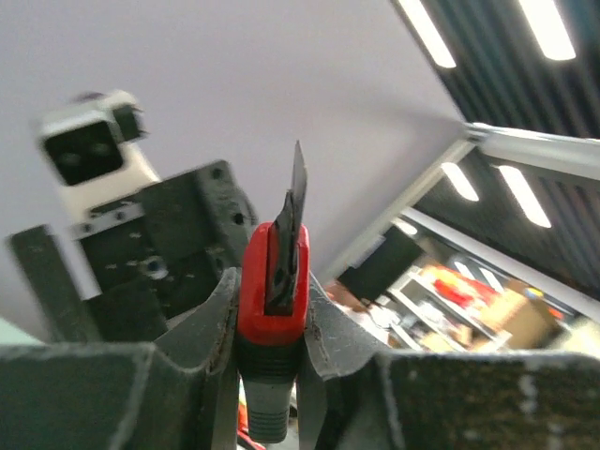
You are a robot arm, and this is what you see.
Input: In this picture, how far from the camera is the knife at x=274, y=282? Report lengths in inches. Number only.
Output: 3.7
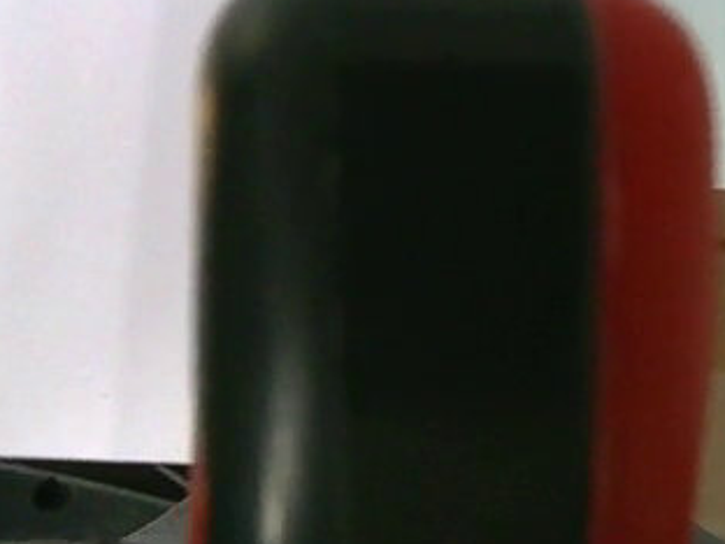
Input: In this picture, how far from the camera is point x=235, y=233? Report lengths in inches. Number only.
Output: 1.9
